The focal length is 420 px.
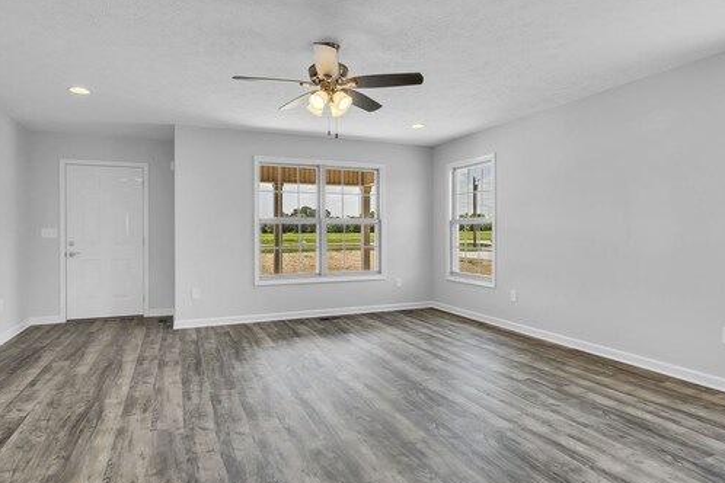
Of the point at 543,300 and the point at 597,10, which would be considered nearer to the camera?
the point at 597,10

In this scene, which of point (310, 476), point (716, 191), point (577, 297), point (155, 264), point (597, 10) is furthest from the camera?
point (155, 264)

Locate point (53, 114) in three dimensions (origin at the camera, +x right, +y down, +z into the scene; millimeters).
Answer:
(-3447, -1420, 4528)

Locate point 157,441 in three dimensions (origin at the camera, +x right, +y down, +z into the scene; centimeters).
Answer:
(-117, 115, 240)

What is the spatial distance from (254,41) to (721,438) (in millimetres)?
3763

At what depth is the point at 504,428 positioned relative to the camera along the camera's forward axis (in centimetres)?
263

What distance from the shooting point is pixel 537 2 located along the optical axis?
8.04 feet

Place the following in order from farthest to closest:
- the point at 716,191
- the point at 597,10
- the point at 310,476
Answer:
the point at 716,191 → the point at 597,10 → the point at 310,476

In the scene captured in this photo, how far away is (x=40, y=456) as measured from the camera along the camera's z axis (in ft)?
7.27

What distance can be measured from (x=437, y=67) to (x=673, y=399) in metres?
3.00

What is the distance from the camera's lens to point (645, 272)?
3.78m

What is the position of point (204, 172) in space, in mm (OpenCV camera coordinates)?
(-1983, -869, 5190)

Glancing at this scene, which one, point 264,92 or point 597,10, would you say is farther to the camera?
point 264,92

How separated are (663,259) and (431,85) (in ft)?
8.07

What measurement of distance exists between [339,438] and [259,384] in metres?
1.06

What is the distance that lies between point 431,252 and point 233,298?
10.1 ft

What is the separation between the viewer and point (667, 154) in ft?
11.8

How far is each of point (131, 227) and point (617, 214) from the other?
5.81m

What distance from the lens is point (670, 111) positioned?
11.7 feet

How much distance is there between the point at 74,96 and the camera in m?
3.95

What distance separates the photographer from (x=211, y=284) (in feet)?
17.2

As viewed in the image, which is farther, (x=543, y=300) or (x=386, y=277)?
(x=386, y=277)

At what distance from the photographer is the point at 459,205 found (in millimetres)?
6310
